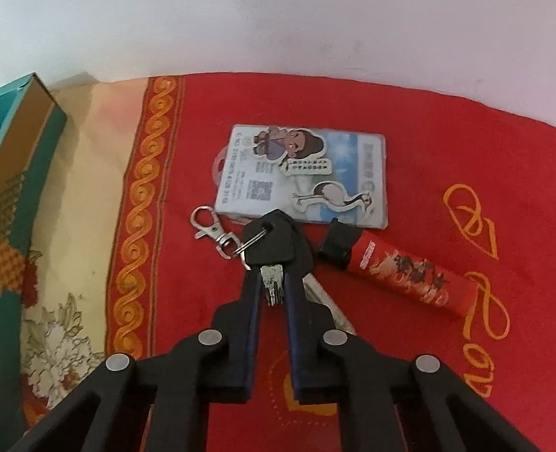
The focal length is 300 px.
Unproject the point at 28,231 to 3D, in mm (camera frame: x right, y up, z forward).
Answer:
(-166, -8, 150)

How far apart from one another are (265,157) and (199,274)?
70mm

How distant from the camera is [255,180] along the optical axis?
15.4cm

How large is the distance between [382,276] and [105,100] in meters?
0.216

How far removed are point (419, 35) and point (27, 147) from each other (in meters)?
0.256

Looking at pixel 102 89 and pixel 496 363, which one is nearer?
pixel 496 363

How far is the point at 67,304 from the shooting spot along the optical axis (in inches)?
5.43

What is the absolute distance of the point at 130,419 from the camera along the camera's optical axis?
56 millimetres

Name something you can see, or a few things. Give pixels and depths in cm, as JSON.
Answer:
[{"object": "keys", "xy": [275, 248], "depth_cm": 13.3}]

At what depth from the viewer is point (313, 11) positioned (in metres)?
0.131

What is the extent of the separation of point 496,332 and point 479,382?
0.028 m

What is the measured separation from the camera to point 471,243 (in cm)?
13.7

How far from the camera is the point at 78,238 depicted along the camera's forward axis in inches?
5.93

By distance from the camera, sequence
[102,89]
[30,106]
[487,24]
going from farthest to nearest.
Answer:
[102,89] → [30,106] → [487,24]

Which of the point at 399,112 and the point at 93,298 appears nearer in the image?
the point at 93,298

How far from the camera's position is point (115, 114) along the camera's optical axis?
178 mm

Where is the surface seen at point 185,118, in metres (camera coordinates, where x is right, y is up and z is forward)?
(-0.057, 0.066, 0.171)

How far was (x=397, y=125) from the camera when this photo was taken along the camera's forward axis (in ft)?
0.529
